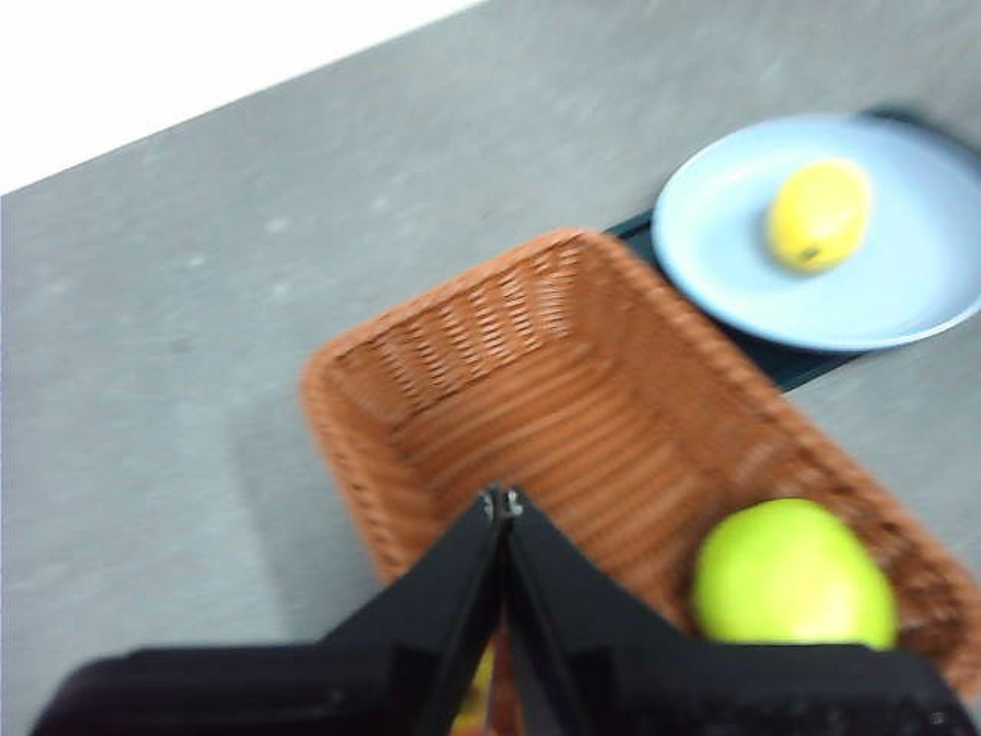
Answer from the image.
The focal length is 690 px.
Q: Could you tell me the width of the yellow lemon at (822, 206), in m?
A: 0.055 meters
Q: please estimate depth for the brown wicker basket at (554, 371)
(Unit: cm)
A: 42.1 centimeters
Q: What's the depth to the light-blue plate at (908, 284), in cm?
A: 42.4 centimeters
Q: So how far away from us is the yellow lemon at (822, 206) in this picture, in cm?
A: 40.3 centimeters
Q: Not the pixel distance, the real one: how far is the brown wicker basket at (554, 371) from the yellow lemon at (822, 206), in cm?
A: 18.1 centimeters
